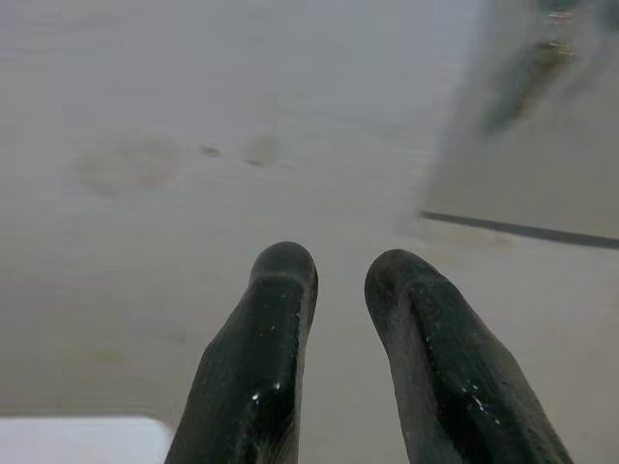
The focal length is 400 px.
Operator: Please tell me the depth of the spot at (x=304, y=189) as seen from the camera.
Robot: 320 millimeters
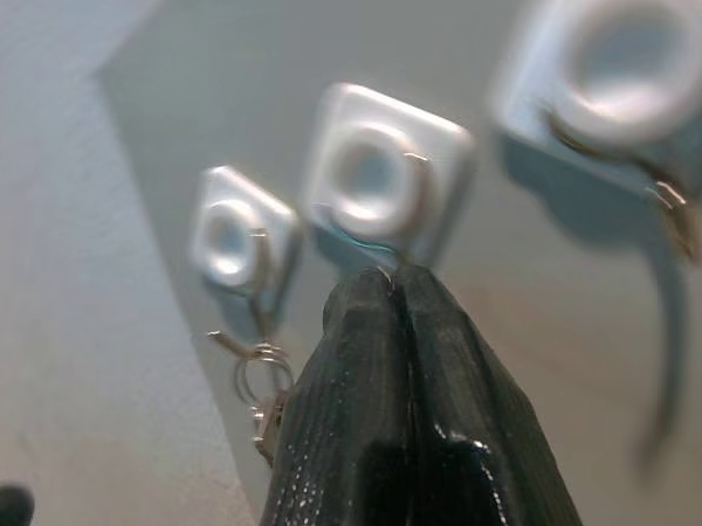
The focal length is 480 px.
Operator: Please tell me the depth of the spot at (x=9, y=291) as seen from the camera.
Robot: 301 millimeters
